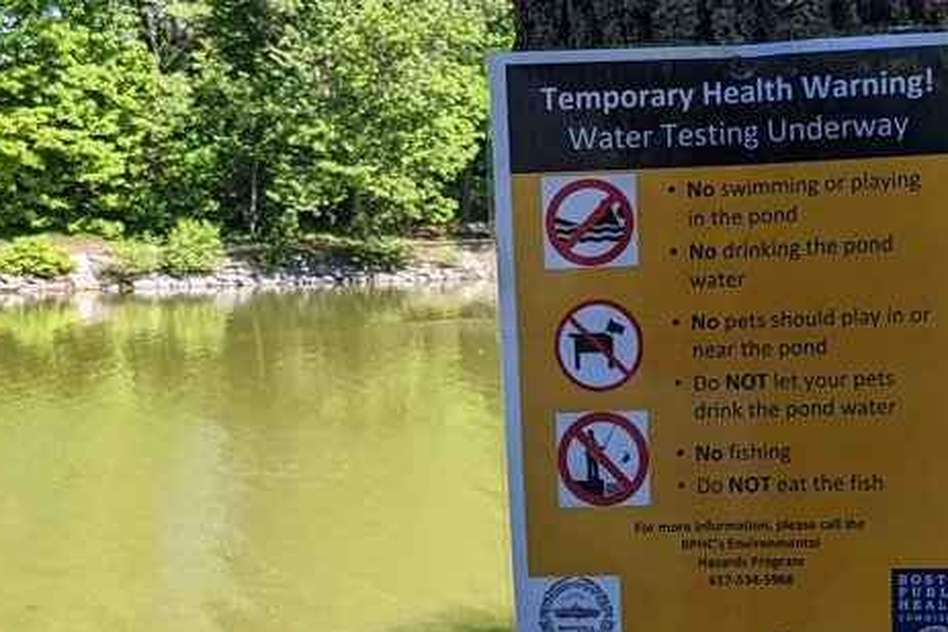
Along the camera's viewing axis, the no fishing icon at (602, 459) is 94.1 cm out.
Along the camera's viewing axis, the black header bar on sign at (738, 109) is 91.2 cm out.
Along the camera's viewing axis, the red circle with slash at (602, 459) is 94.1 cm out.
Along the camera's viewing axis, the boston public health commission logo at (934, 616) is 93.0 cm out.
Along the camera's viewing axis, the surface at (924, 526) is 92.6 cm out.
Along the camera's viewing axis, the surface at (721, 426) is 93.2 cm out.
